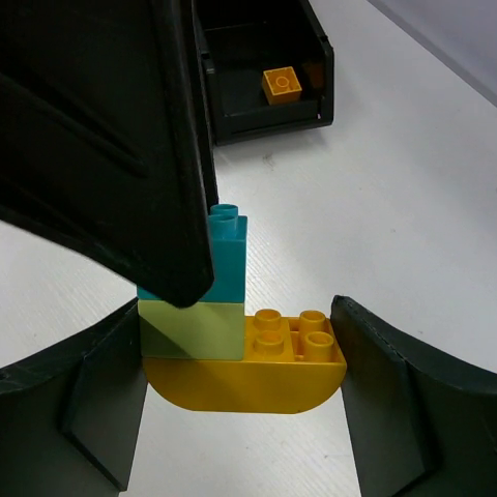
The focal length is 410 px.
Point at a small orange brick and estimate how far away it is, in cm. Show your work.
Pixel: (283, 83)
Opposite edges: (263, 89), (299, 83)
Span in the image = sqrt((299 - 263)^2 + (89 - 83)^2) = 36 px
Physical span: about 3.7 cm
Depth = focal length * physical span / span in the image = 410 * 3.7 / 36 = 42.1 cm
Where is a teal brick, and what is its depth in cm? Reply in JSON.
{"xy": [228, 259], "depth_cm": 11.5}
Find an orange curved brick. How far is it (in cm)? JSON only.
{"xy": [226, 385], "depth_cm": 12.6}
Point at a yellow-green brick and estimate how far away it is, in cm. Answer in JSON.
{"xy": [189, 329], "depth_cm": 12.1}
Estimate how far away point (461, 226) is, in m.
0.405
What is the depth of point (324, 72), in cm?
37.5
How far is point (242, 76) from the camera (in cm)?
44.5
